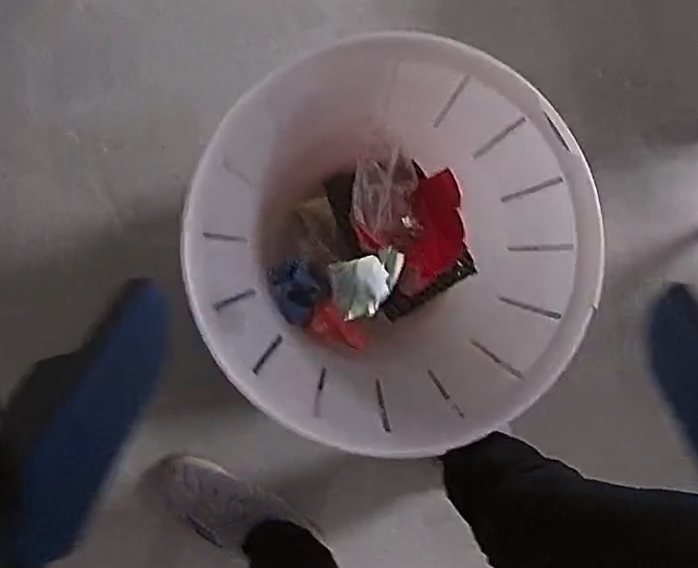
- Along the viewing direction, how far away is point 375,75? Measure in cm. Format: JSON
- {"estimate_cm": 43.3}
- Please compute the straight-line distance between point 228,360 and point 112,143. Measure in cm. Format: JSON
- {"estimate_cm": 61.7}
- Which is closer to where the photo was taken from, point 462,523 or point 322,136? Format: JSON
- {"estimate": "point 322,136"}
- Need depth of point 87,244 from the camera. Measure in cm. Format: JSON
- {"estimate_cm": 89.3}
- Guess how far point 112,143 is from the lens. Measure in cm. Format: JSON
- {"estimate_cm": 88.9}
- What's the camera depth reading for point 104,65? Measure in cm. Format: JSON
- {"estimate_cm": 88.4}
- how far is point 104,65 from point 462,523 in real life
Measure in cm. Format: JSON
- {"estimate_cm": 83.6}
